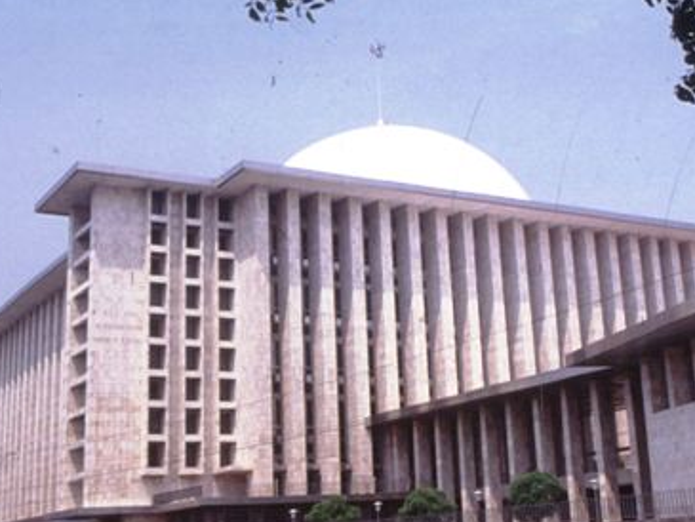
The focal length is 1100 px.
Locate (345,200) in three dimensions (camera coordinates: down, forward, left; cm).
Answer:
(-371, 6815, 10)

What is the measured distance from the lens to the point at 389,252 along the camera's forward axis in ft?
222

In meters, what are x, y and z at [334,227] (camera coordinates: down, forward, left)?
(-2.09, 69.20, 0.81)

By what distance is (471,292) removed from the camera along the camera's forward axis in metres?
69.1

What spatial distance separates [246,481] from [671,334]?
27.8 meters

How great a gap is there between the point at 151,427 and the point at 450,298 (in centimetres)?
1970

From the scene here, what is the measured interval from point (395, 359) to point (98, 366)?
17166mm

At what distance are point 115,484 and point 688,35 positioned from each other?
57393mm

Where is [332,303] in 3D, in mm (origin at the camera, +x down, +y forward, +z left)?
(2549, 65536, 882)

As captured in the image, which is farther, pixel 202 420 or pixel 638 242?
pixel 638 242

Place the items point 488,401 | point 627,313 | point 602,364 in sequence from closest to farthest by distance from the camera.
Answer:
1. point 602,364
2. point 488,401
3. point 627,313

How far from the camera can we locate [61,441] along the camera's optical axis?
69.8 metres

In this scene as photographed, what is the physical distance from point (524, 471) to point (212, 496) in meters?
16.4

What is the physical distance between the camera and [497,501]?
57002mm

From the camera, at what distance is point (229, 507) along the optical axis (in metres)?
59.9

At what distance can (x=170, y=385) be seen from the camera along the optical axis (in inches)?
2509

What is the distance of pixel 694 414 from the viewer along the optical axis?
4251 cm

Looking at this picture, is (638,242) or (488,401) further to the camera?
(638,242)

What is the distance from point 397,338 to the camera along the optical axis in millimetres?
67334

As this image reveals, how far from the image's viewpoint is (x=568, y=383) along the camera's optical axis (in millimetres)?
53765

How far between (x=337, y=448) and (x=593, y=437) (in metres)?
15.7

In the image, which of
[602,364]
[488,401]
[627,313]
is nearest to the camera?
[602,364]

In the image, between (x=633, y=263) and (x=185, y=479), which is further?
(x=633, y=263)
